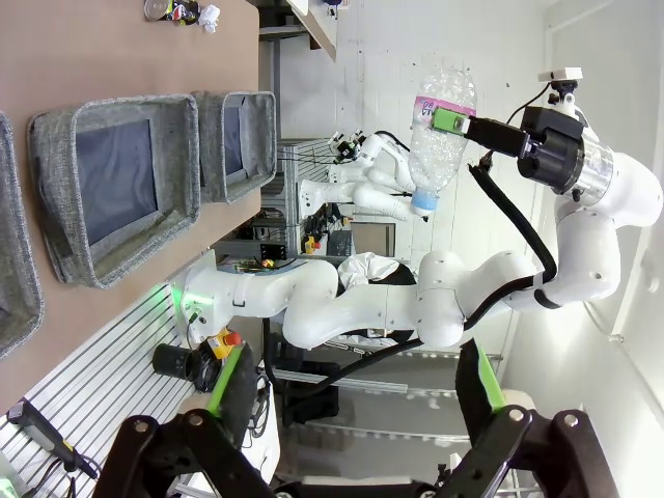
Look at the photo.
distance from point <312, 237> to point <356, 107> in feet? Roughly is fine.

5

Quick one: depth of point <437, 220> in feet? Roughly is fine.

11

Along the viewing direction, how far away is point <647, 303> in feet? Roughly is fine.

5

Say the depth of point <312, 237>. (in feet) Roughly is fine.

7

